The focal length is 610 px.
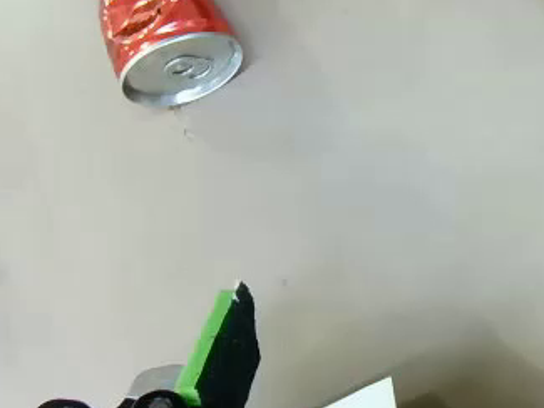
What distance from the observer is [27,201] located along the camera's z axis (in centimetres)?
30.2

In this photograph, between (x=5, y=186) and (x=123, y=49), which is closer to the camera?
(x=123, y=49)

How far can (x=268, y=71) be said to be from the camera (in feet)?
0.854

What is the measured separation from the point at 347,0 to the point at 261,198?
0.093 m

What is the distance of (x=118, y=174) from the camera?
11.16 inches

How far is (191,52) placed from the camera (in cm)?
23.5

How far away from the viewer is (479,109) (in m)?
0.230

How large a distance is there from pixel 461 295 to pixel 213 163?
0.120 meters

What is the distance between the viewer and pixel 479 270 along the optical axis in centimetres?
22.9

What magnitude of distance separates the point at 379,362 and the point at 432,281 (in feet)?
0.132

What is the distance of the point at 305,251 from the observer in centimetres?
25.3

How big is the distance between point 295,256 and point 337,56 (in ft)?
0.284

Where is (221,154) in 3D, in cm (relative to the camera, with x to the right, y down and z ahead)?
(-2.2, -2.1, 26.6)

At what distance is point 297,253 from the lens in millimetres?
254

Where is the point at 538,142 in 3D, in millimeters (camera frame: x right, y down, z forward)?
(105, -24, 223)

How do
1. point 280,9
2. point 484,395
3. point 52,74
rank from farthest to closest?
point 52,74 > point 280,9 > point 484,395

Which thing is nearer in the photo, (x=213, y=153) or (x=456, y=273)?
(x=456, y=273)

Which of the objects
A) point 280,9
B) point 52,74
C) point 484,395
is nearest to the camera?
point 484,395

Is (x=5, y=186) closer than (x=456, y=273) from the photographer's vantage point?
No

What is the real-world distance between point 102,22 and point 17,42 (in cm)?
9.9

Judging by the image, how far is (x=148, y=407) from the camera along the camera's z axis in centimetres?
10.2

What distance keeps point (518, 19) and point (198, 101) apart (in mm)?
144

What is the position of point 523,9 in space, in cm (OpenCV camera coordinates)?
(10.2, -8.0, 22.5)
